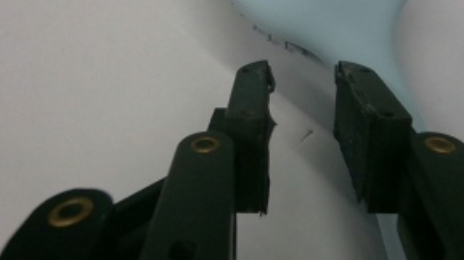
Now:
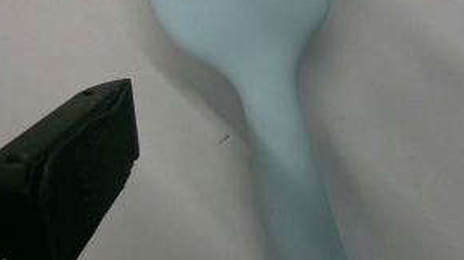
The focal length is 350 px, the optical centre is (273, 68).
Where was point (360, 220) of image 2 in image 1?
out of view
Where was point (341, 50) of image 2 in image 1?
[422, 27]
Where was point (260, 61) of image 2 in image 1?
[353, 31]
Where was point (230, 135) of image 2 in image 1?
[313, 129]
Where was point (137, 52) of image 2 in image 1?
[201, 49]
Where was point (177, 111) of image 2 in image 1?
hidden
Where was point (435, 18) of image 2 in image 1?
out of view
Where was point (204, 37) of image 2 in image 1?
[289, 10]
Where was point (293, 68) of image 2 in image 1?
[389, 36]
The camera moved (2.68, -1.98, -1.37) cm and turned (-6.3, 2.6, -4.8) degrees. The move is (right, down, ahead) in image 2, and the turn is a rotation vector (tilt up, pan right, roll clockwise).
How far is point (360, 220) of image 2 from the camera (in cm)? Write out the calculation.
Same point in image 1: out of view, so can't triangulate
Estimated depth: about 14.5 cm
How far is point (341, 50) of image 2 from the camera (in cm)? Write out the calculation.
Same point in image 1: (422, 27)
Lens distortion: small
Corrected for the turn = (422, 27) rotated by (6.3, -2.6, 4.8) degrees = (410, 1)
Shift in x = 410 - 341 = 69 px
Pixels from centre = 410 - 273 = 137 px
Depth = (focal length * move right - pixels from centre * move ahead) / shift = (350 * 2.68 - 137 * (-1.37)) / 69 = (938 - (-187.69)) / 69 = 1125.69 / 69 = 16.3 cm
